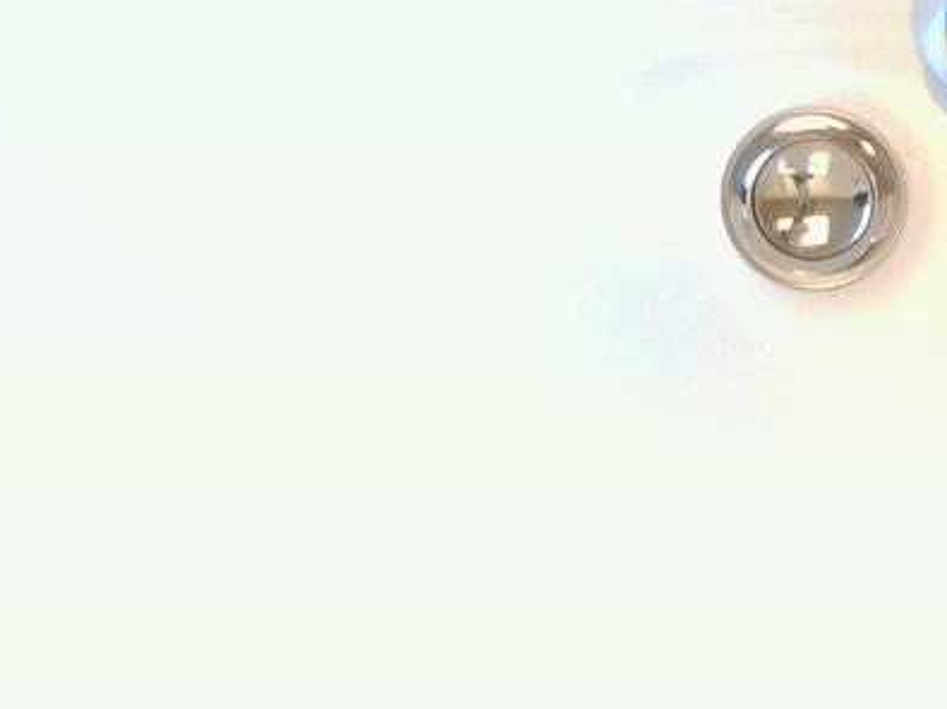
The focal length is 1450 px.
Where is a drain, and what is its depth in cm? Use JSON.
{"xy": [816, 200], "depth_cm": 44.6}
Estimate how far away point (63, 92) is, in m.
0.457
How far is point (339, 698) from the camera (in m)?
0.442
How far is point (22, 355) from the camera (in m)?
0.453
